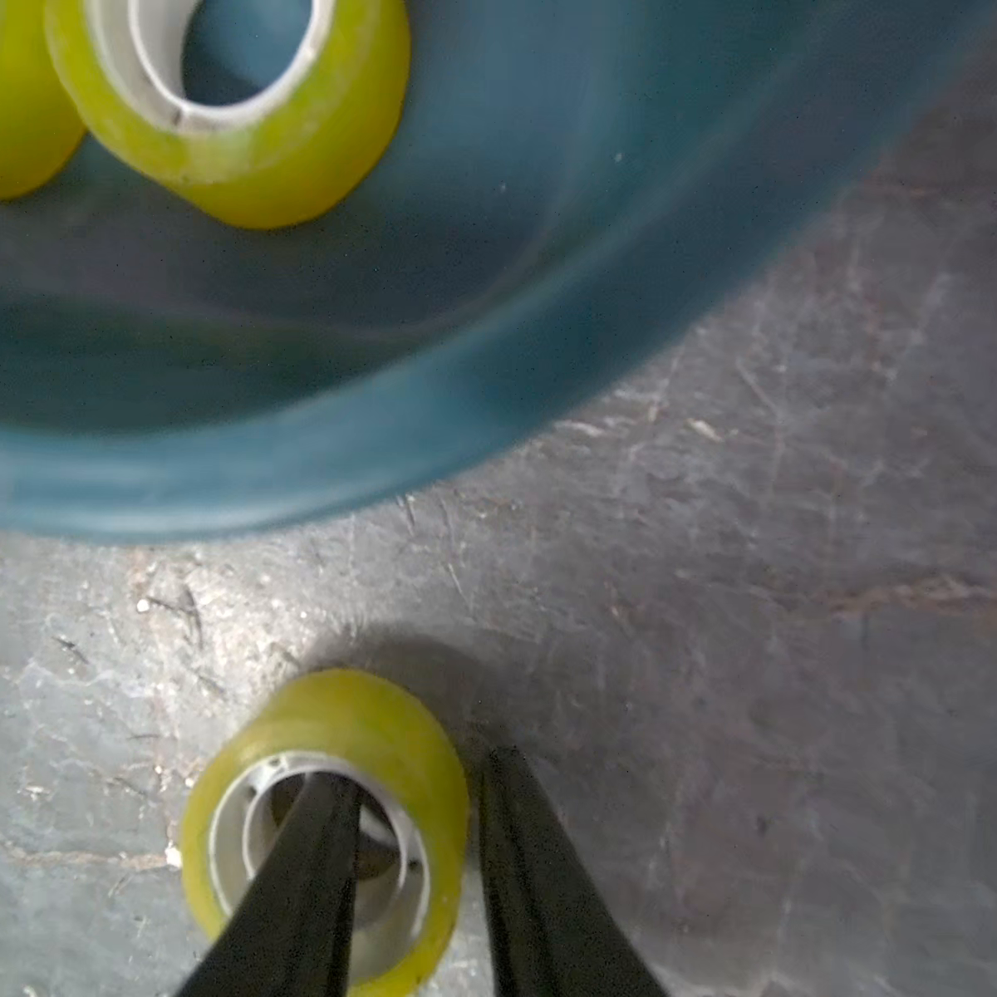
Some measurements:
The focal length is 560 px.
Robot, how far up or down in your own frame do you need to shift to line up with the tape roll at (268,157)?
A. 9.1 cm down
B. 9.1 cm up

B. 9.1 cm up

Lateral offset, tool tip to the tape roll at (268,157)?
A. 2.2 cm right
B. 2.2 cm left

B. 2.2 cm left

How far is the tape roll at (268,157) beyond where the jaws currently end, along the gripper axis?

2.7 cm

